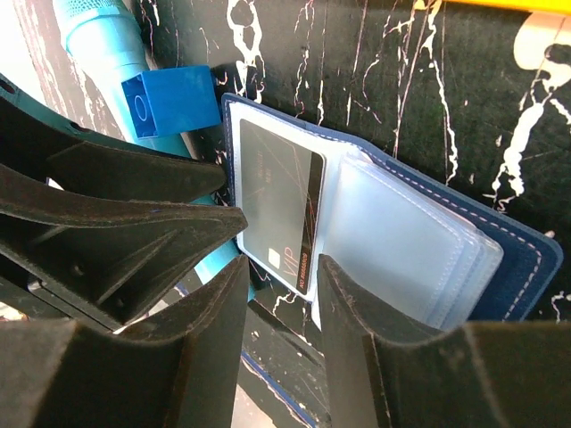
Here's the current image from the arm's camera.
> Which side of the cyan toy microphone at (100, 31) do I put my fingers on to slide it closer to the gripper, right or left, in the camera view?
left
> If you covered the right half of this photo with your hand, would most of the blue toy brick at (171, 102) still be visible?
yes
